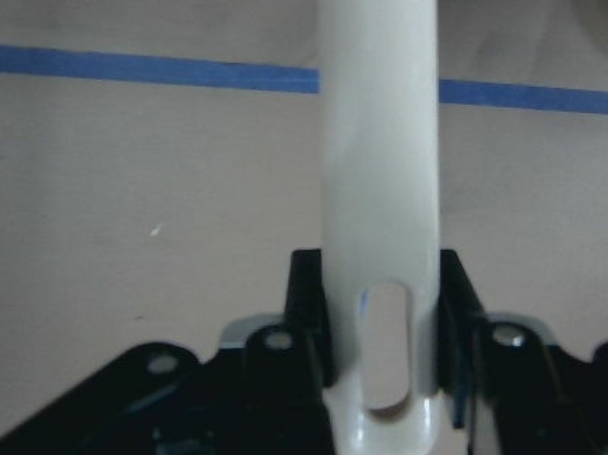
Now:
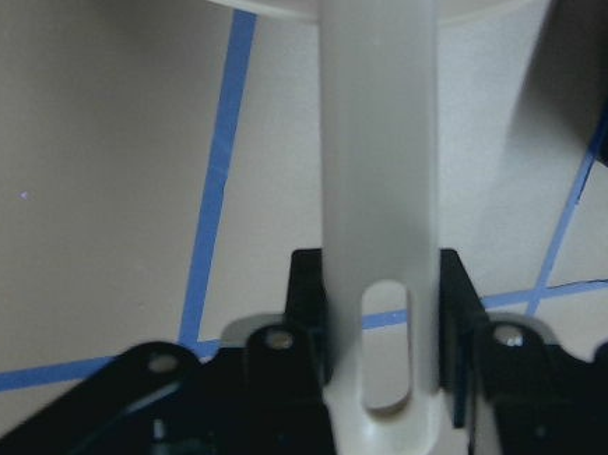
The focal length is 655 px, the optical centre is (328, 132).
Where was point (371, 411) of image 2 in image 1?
moved
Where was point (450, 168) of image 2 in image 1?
out of view
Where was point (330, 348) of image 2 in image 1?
moved
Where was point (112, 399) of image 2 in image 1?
on the gripper
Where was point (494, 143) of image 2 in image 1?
out of view
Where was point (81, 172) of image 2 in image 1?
out of view
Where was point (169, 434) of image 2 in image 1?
on the gripper
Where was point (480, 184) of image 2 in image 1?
out of view
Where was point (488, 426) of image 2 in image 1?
on the gripper
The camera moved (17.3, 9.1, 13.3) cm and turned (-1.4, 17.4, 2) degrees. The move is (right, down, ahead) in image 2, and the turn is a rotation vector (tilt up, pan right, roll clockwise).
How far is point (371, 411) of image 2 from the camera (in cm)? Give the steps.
Same point in image 1: it moved, so can't triangulate
Depth by eye ≈ 14.1 cm
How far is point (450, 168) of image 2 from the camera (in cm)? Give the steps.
Same point in image 1: out of view, so can't triangulate
Depth by eye ≈ 34.5 cm
